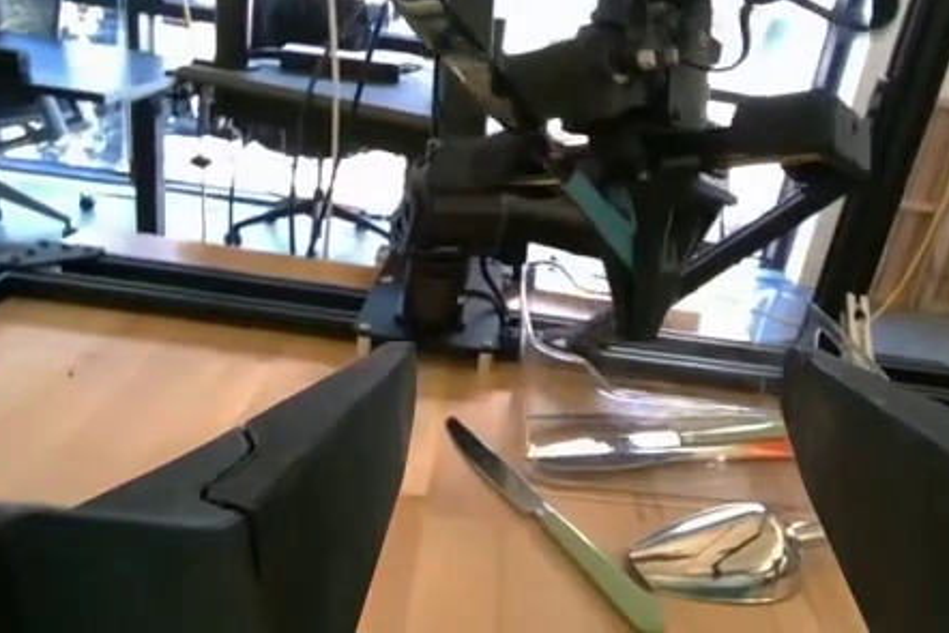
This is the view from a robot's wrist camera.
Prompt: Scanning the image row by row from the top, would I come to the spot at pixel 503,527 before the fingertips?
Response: no

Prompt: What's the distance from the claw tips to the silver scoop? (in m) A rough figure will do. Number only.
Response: 0.38

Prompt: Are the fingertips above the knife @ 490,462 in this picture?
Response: yes

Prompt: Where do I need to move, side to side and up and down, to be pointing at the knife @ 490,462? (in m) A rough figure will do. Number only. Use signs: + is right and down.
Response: -0.04, +0.25

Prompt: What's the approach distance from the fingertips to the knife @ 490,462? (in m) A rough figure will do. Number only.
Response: 0.32

